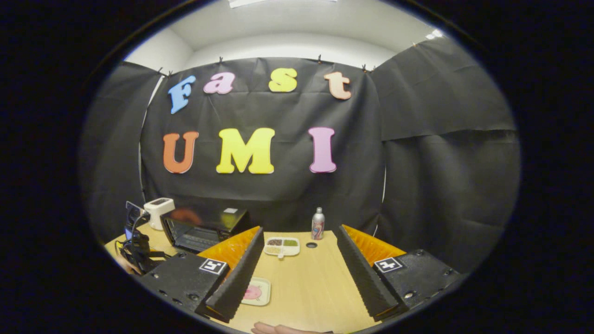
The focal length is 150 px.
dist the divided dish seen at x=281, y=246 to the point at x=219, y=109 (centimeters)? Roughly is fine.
Close to 98 cm.
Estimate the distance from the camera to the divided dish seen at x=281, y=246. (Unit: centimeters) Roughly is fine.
60 cm from the camera.
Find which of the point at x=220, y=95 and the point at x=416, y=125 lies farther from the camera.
The point at x=220, y=95 is further away.
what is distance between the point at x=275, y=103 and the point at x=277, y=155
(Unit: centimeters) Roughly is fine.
approx 38 cm
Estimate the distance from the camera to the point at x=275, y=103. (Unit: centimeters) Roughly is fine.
It's about 85 cm away.
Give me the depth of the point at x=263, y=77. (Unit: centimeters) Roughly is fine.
Its depth is about 83 cm.
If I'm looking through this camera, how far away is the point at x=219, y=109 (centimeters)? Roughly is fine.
About 81 cm from the camera.
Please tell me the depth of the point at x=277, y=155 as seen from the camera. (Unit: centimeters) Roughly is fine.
About 86 cm from the camera.
